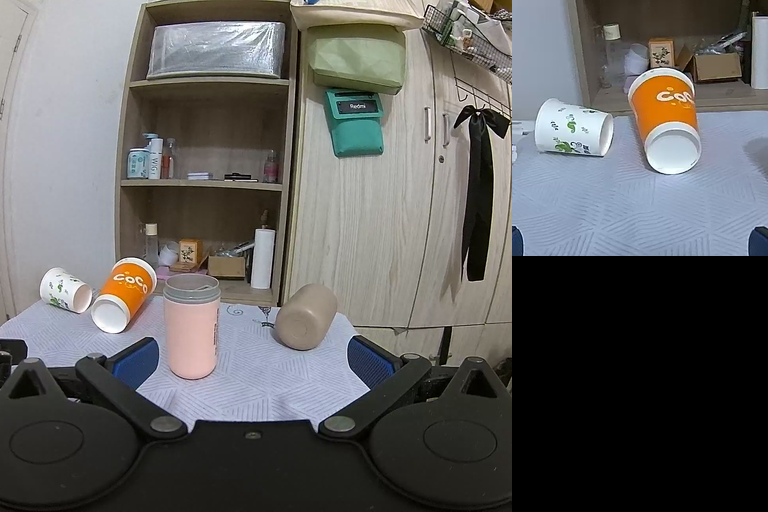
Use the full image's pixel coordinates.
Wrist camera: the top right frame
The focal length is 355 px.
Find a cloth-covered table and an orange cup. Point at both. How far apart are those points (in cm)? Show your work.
Cloth-covered table: at (628, 215), depth ≈ 32.8 cm
Orange cup: at (668, 119), depth ≈ 36.7 cm
Difference in the image plane ≈ 10.1 cm
Depth difference = 36.7 − 32.8 = 3.9 cm
Straight-line distance = √(difference in the image plane² + depth difference²) = √(10.1² + 3.9²) = 10.8 cm
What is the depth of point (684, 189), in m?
0.36
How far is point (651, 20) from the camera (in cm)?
96.9
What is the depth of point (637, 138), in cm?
46.5
